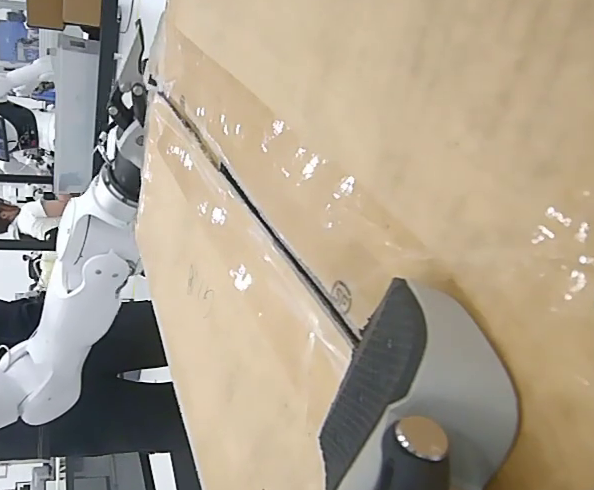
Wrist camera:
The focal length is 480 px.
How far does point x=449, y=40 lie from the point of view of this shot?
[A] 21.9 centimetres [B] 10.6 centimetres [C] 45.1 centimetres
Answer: [B]
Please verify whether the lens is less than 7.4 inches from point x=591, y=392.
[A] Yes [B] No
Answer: [A]
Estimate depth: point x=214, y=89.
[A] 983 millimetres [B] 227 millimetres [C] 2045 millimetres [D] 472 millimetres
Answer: [B]
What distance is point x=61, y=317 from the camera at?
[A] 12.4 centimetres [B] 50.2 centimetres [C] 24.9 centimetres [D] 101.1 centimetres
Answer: [B]
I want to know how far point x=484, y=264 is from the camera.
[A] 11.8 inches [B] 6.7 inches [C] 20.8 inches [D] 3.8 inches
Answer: [D]
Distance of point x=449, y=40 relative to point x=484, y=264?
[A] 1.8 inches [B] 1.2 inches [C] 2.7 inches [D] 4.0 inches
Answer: [A]
